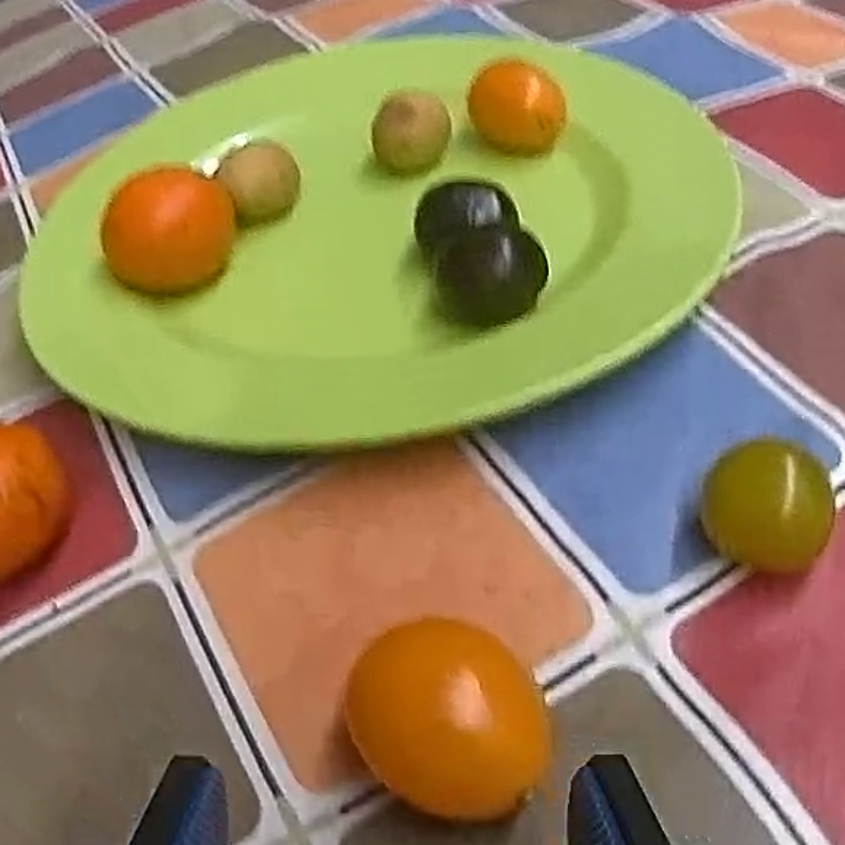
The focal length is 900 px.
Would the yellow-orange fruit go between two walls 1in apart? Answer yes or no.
no
